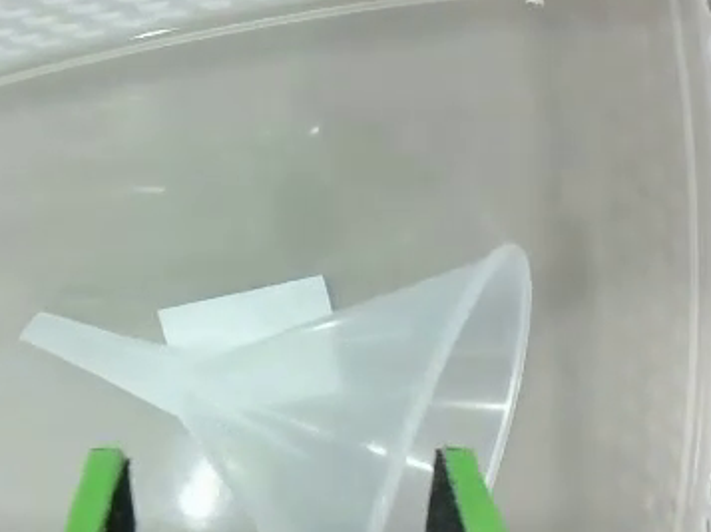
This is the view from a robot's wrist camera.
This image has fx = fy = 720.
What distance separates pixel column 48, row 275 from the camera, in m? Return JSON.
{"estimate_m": 0.208}
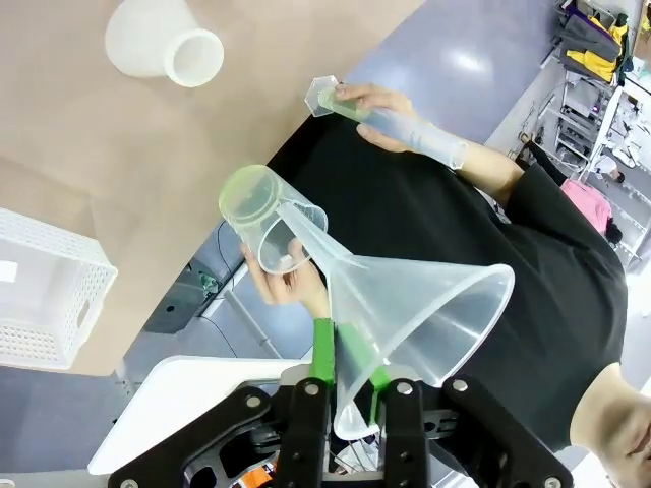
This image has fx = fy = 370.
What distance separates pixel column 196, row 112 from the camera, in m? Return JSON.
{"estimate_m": 0.447}
